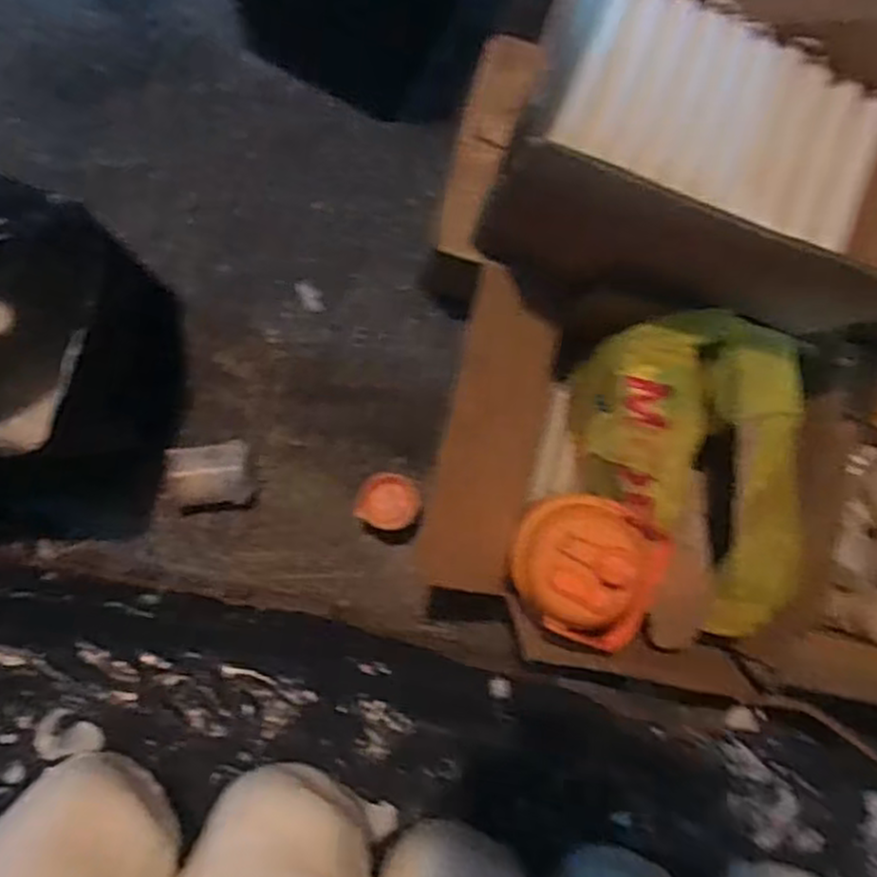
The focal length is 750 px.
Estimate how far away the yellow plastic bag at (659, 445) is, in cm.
76.5
